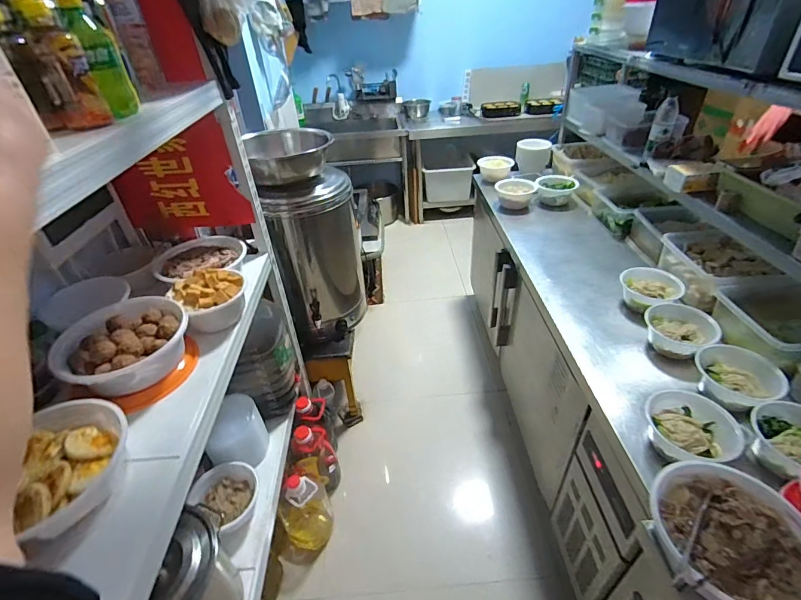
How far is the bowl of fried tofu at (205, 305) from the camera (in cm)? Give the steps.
Opposite edges: (166, 295), (244, 295)
Physical size ≈ 18.8 cm
Apparent size = 244 − 166 = 78 px
Focal length ≈ 400 px
Depth = focal length × physical size / apparent size = 400 × 18.8 / 78 = 96.4 cm
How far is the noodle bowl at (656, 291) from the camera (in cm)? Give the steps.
Opposite edges: (621, 290), (685, 290)
Physical size ≈ 20.3 cm
Apparent size = 685 − 621 = 64 px
Depth = focal length × physical size / apparent size = 400 × 20.3 / 64 = 126.9 cm
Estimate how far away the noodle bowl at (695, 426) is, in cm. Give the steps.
Opposite edges: (647, 431), (743, 431)
Physical size ≈ 20.4 cm
Apparent size = 743 − 647 = 96 px
Depth = focal length × physical size / apparent size = 400 × 20.4 / 96 = 85.0 cm
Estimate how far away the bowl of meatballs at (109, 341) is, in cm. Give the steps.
Opposite edges: (49, 371), (187, 318)
Physical size ≈ 30.7 cm
Apparent size = √((187 − 49)² + (371 − 318)²) = 148 px
Depth = focal length × physical size / apparent size = 400 × 30.7 / 148 = 83.0 cm
